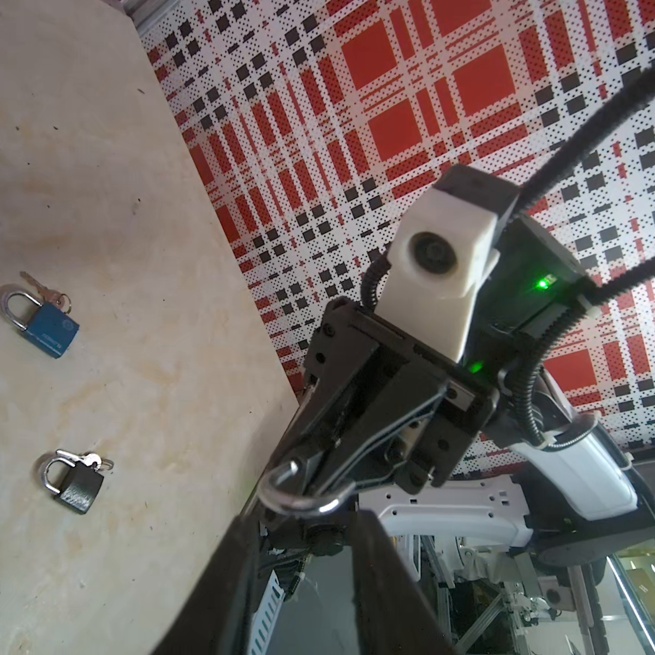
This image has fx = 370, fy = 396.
to avoid bumping into the padlock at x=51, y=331, should the gripper go left or right?
A) right
B) left
A

If the gripper travels 0.13 meters the way it's pointing, do its fingertips pass the point level with the padlock?
A) Yes
B) No
B

